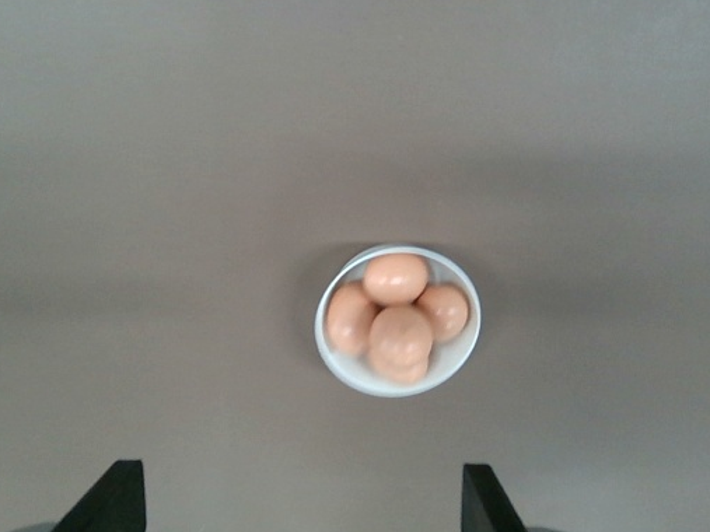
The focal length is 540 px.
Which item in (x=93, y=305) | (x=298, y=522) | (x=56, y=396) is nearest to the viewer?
(x=93, y=305)

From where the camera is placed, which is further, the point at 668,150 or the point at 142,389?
the point at 142,389

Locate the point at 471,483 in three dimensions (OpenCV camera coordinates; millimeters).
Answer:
(29, 55, 135)

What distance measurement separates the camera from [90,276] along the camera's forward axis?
1.366ft

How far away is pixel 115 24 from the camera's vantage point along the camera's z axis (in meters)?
0.35

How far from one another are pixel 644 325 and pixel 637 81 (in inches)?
7.81

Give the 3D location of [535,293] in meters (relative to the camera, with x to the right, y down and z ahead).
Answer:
(0.146, 0.022, 0.441)

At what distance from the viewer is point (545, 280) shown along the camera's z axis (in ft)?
1.43

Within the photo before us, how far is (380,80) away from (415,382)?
21.9 centimetres

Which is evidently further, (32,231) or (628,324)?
(628,324)

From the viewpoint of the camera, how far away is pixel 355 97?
380 mm

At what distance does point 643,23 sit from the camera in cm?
37.3

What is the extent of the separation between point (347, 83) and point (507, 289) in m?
0.20

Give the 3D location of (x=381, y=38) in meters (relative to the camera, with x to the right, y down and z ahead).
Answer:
(0.018, -0.153, 0.368)

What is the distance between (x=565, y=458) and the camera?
0.50 meters

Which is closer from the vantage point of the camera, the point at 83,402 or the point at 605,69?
the point at 605,69

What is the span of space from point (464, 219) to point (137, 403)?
1.030 ft

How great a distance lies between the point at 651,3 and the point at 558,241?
0.17 metres

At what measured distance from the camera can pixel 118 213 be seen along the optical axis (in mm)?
400

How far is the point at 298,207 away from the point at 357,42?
0.12 metres

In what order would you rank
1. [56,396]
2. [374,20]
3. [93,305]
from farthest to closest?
[56,396] > [93,305] > [374,20]

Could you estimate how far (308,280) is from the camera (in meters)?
0.43

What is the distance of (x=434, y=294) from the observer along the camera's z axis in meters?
0.40
